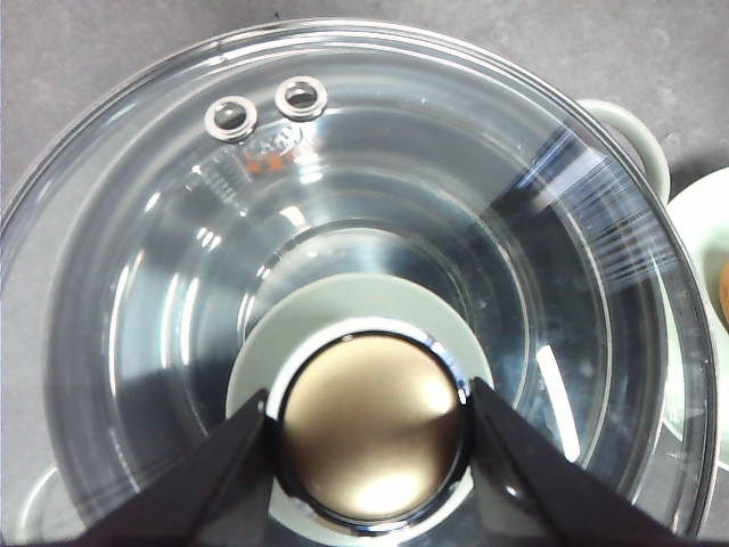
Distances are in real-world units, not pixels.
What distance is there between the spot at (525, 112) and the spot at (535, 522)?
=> 145 mm
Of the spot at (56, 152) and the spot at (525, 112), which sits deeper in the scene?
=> the spot at (525, 112)
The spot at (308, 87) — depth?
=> 176 mm
